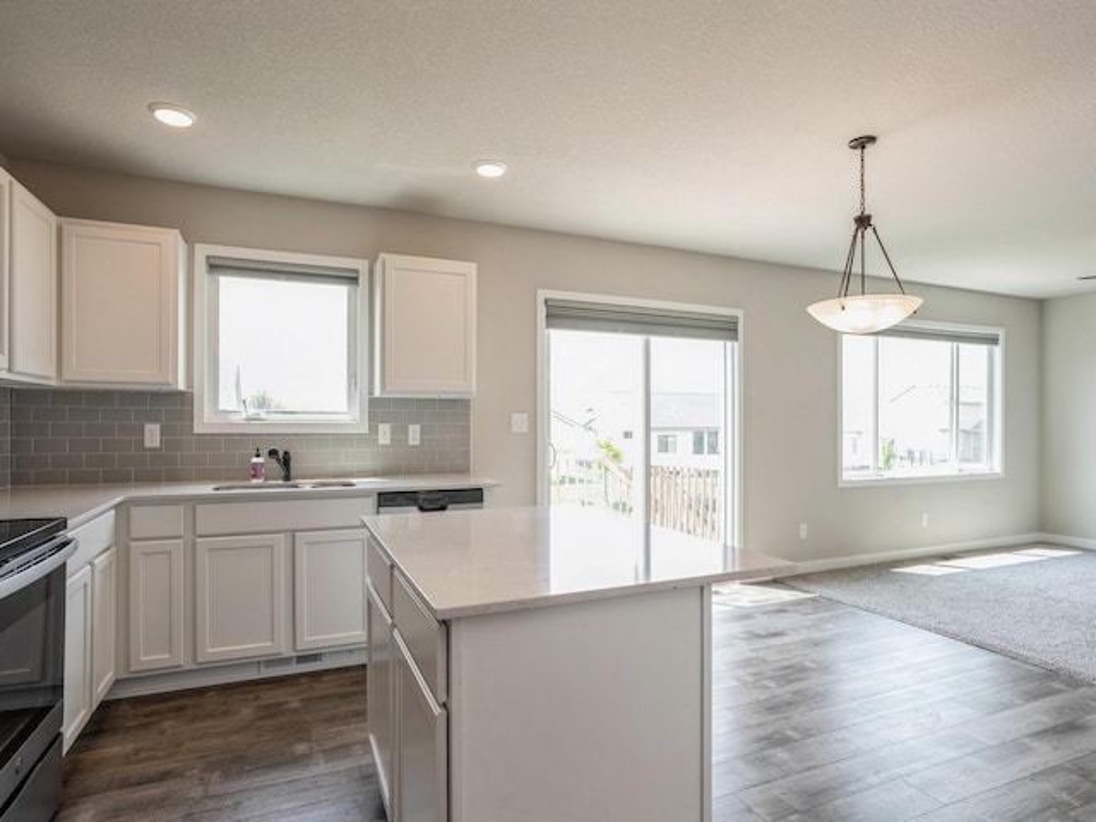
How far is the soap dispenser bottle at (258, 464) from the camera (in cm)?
323.2
